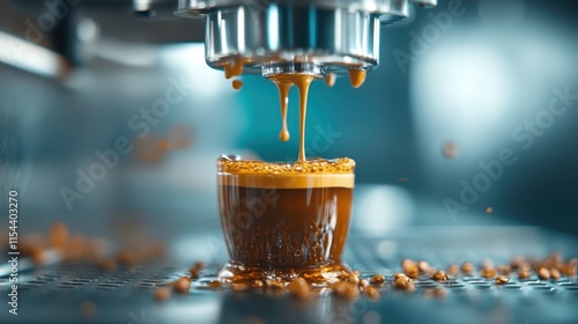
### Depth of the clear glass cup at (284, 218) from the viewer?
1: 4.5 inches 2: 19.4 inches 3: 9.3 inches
2

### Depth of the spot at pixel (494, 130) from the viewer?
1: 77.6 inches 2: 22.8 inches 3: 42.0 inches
2

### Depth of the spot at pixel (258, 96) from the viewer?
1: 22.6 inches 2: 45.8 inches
1

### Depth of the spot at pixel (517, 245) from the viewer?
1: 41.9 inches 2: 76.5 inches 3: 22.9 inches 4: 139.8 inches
3

